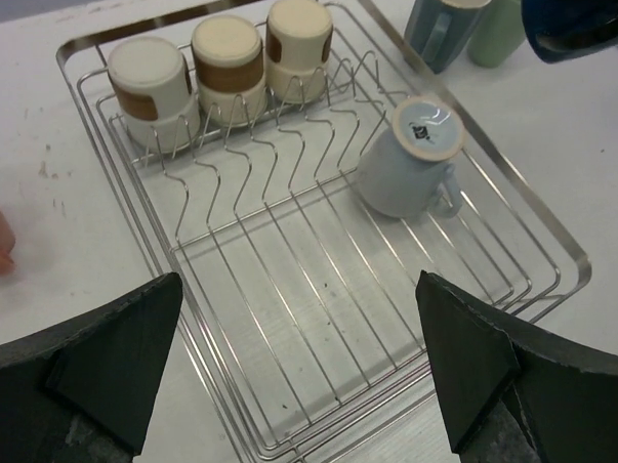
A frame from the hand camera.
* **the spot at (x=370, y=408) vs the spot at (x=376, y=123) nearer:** The spot at (x=370, y=408).
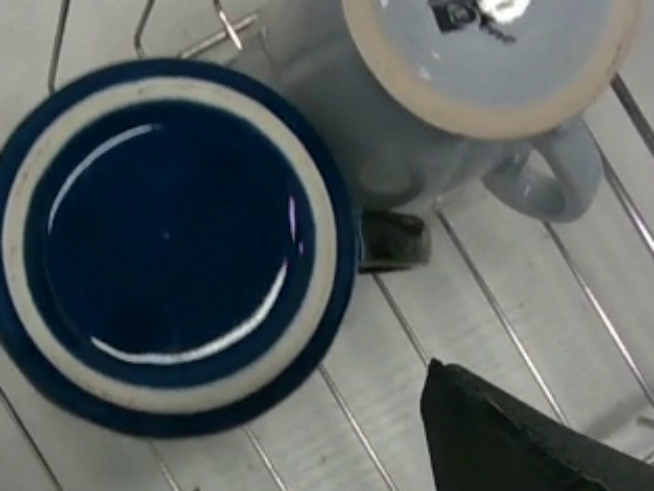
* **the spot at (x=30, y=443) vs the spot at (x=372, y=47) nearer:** The spot at (x=372, y=47).
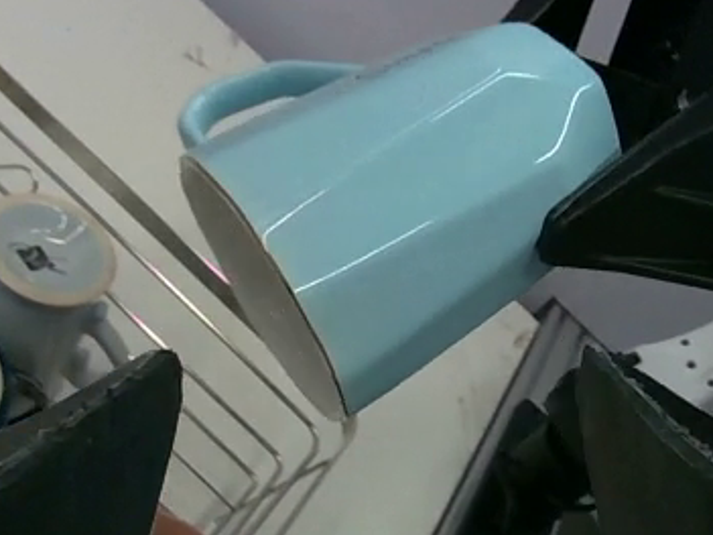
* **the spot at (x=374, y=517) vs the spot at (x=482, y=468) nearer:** The spot at (x=374, y=517).
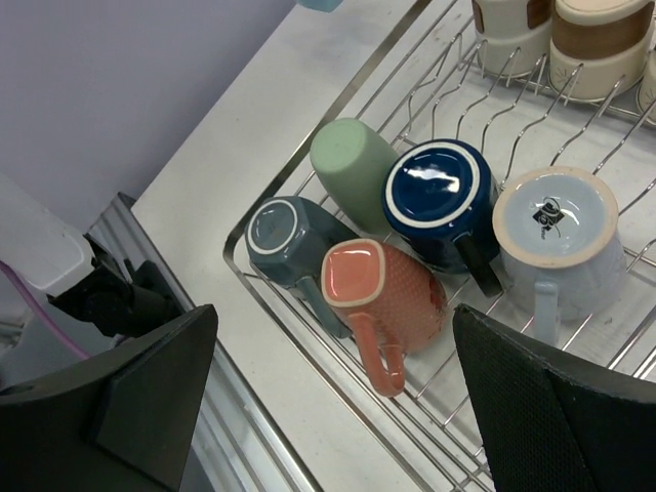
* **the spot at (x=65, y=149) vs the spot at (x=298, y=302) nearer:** The spot at (x=298, y=302).
